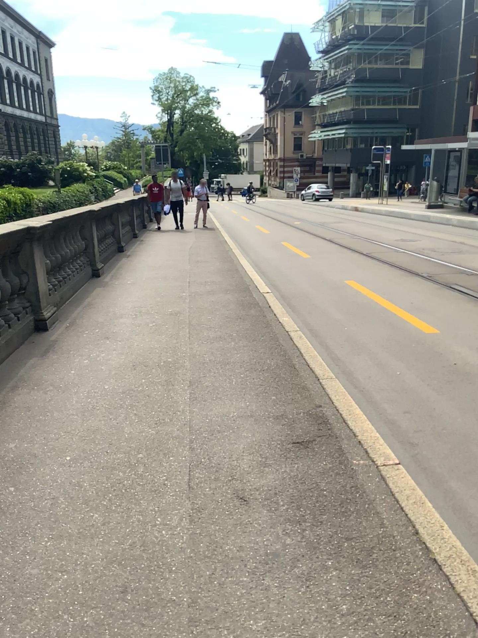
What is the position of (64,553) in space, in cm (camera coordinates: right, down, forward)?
(-70, 98, 214)

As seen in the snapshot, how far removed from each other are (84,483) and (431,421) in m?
2.22

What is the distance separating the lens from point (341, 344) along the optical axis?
16.4 feet

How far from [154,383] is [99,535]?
1707mm

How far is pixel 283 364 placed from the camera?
4.37m

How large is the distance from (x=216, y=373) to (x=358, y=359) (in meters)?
1.36

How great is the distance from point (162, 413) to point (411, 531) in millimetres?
1698

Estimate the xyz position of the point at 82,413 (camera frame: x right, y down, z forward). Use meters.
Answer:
(-1.00, 0.65, 3.39)

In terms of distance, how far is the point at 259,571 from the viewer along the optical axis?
6.74 feet

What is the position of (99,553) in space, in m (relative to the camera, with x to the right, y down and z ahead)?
(-0.56, 0.98, 2.14)

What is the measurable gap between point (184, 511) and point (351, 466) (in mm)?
934

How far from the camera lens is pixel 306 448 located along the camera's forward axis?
3002 mm

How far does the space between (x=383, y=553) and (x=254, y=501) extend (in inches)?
24.8

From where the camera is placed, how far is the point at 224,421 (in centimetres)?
333

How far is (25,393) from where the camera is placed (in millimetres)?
3686

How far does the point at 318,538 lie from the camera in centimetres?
224

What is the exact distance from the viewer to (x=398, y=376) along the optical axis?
14.1 feet

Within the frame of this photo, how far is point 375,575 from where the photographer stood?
2031mm
